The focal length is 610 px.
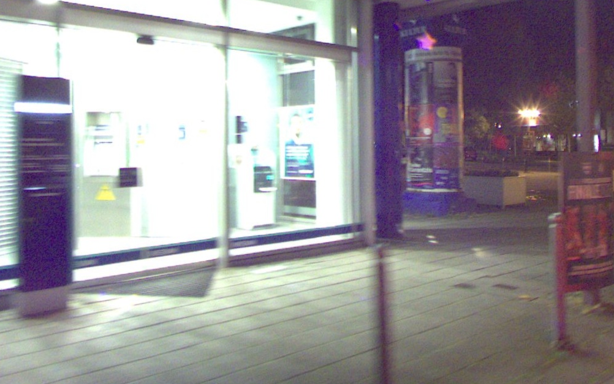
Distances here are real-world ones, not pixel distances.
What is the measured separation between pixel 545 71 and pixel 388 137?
58.9 meters

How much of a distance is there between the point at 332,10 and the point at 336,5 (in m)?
0.09

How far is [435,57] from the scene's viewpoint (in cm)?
1258

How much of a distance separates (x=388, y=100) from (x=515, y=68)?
49.9 metres

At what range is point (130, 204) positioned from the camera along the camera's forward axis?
9401mm

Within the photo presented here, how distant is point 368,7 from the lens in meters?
8.48

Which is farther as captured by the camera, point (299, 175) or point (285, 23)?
point (299, 175)

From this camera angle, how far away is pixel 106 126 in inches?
376

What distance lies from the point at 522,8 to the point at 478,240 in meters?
54.0

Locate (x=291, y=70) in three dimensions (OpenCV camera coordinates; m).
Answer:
(-0.29, -2.13, 10.95)

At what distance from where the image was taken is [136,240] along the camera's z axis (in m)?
9.14

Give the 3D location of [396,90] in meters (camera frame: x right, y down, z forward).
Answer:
(1.34, -1.47, 9.17)

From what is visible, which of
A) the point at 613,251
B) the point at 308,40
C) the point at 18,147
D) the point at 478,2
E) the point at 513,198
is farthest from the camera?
the point at 513,198

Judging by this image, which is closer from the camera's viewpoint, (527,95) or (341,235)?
(341,235)

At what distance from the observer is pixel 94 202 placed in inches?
373

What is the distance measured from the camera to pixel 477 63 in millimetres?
57931

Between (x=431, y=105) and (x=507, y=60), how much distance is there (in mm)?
48870

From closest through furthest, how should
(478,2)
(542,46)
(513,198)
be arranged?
(478,2) < (513,198) < (542,46)

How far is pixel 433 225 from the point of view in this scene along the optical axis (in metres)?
10.7

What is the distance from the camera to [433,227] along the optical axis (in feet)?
34.7

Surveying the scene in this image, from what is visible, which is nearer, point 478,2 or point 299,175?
point 478,2

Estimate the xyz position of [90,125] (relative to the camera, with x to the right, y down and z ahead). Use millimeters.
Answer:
(-3484, -1015, 9527)

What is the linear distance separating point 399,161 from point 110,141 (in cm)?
456
